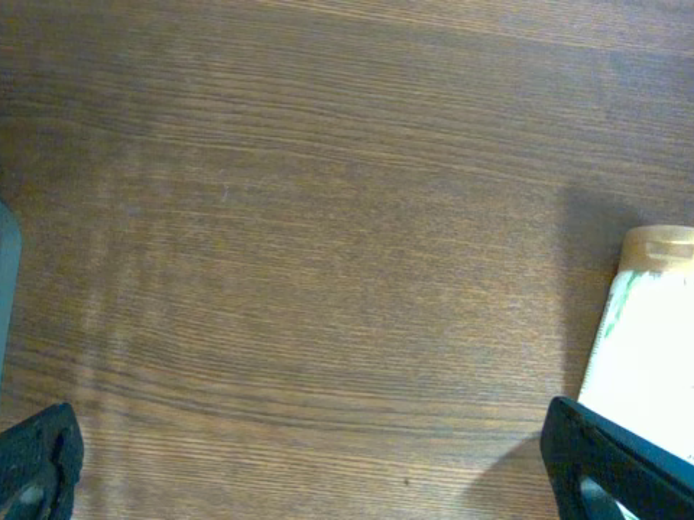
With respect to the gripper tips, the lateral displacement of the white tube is 18.4 centimeters to the right.
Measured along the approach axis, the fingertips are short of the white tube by 12.8 centimeters.
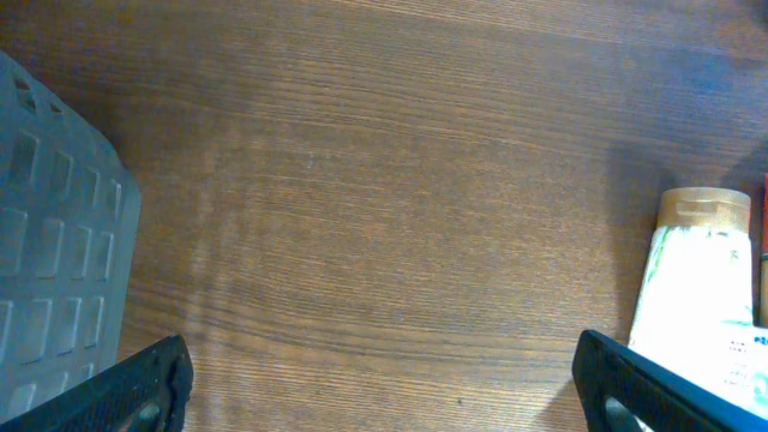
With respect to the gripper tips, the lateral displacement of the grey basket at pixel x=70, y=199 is 16.3 centimeters to the left.
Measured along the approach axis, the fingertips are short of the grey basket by 11.2 centimeters.
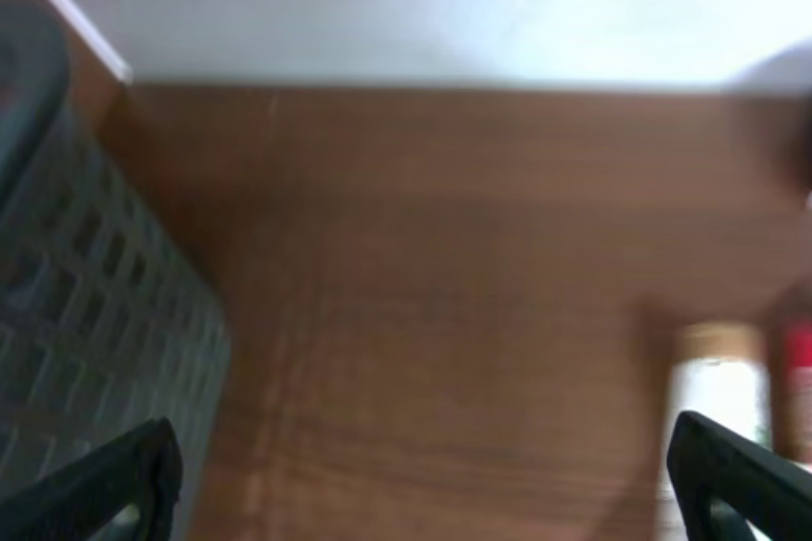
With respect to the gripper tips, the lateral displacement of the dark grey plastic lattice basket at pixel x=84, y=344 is 17.5 centimeters to the left.
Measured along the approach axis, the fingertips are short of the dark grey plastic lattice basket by 13.7 centimeters.
